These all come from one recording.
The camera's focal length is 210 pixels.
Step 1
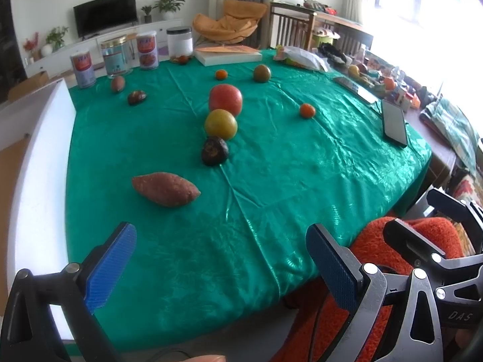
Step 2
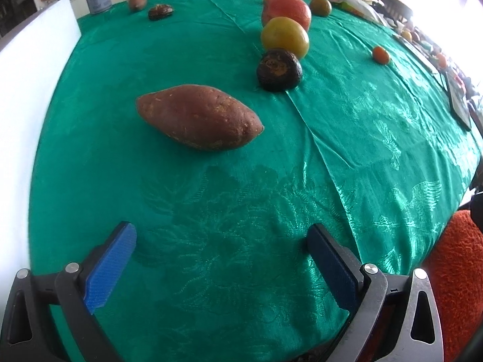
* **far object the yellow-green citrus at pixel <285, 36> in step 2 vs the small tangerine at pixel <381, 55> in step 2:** The small tangerine.
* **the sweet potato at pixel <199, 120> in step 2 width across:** 39 millimetres.
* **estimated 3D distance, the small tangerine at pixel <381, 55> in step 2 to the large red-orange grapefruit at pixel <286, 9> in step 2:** 183 millimetres.
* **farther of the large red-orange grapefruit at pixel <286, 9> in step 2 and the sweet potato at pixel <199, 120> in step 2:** The large red-orange grapefruit.
